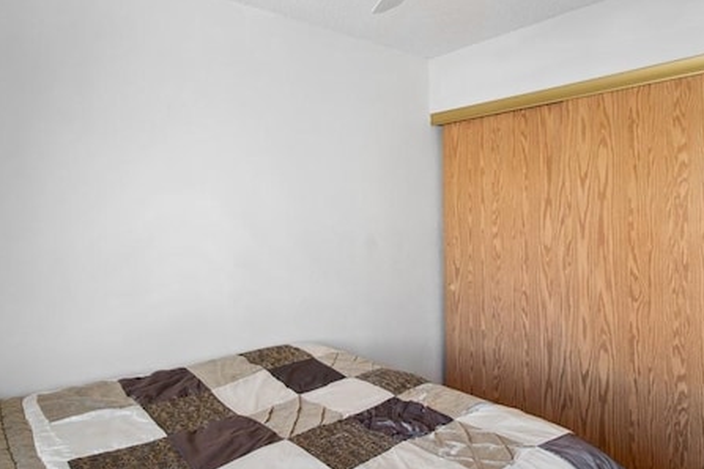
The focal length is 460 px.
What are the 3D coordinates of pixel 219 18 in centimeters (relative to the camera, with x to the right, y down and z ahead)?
(-61, -100, 208)

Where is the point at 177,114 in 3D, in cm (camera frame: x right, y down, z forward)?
(-77, -53, 196)

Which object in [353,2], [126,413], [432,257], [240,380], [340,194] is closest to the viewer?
[126,413]

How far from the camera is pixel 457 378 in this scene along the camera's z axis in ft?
9.72

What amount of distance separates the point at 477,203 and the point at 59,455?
7.72 feet

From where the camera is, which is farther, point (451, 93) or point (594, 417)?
point (451, 93)

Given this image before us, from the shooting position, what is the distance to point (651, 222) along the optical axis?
6.95 feet

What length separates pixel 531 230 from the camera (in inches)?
100

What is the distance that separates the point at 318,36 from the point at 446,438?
6.70ft

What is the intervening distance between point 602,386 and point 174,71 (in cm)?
249

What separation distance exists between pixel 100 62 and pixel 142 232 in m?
0.69

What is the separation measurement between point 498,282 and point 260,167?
59.7 inches

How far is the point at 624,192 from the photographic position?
2197 mm

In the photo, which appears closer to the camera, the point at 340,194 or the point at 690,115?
the point at 690,115

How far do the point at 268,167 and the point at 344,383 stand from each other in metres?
1.10

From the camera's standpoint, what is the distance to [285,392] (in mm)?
1692

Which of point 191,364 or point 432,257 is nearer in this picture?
point 191,364

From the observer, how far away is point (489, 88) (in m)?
2.70

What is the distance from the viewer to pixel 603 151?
2.26 meters

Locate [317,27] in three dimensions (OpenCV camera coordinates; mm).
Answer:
(-191, -1115, 2441)

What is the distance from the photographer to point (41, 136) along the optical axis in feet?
5.37

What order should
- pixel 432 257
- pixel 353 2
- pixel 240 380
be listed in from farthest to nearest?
pixel 432 257
pixel 353 2
pixel 240 380

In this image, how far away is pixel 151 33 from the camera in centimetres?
189
